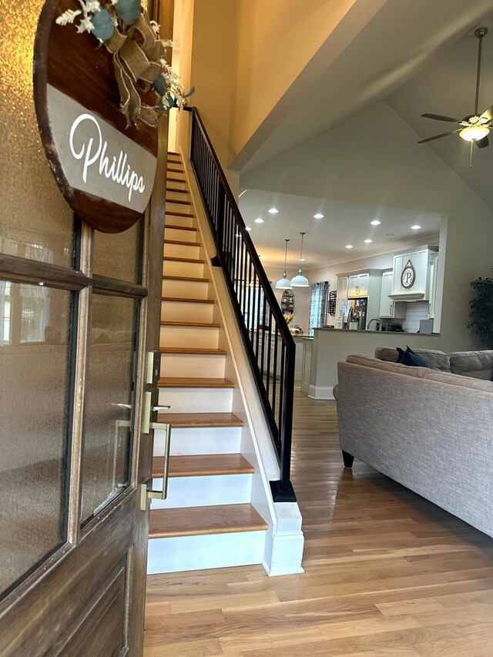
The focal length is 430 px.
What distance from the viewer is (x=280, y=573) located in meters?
2.09

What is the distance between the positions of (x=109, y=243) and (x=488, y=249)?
25.4 ft

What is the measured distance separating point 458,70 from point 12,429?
21.3 feet

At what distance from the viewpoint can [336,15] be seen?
2504 millimetres

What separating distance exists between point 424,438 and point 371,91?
11.9 feet

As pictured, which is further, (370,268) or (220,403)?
(370,268)

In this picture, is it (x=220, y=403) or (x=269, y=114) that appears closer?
(x=220, y=403)

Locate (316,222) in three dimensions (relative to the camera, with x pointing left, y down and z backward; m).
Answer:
(-1.32, -1.97, -8.01)

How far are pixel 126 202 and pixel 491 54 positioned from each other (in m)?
5.92

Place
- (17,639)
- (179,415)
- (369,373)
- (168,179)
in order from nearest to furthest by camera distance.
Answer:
(17,639) → (179,415) → (369,373) → (168,179)

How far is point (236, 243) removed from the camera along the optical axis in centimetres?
331

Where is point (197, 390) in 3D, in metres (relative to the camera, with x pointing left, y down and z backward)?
(0.31, 0.39, -2.74)

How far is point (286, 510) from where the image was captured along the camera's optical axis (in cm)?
211

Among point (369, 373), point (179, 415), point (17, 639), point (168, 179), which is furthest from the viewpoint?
point (168, 179)

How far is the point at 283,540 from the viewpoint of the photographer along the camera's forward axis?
2.08 meters

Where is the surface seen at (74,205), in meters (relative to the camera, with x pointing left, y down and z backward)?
(0.28, -0.20, -0.69)

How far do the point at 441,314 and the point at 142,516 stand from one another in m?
6.82

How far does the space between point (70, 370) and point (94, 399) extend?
0.38 ft

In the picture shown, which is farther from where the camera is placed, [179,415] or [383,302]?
[383,302]

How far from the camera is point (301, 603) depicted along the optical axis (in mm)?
1898

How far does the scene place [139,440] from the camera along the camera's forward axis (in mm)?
1048

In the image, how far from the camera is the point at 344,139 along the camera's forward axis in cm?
649

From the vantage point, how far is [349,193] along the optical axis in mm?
6523
